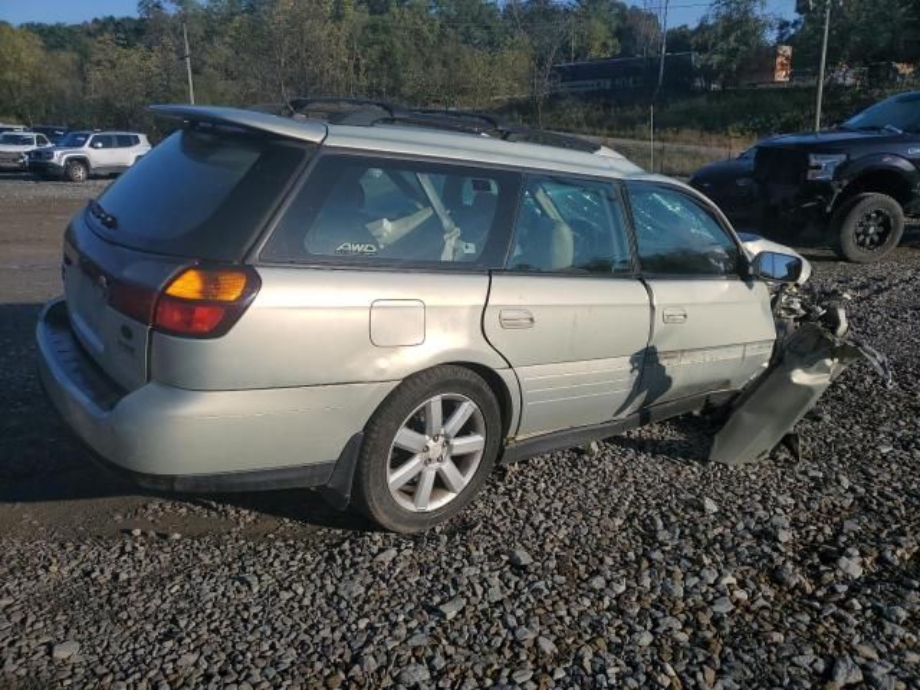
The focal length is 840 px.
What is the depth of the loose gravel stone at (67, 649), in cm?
265.6
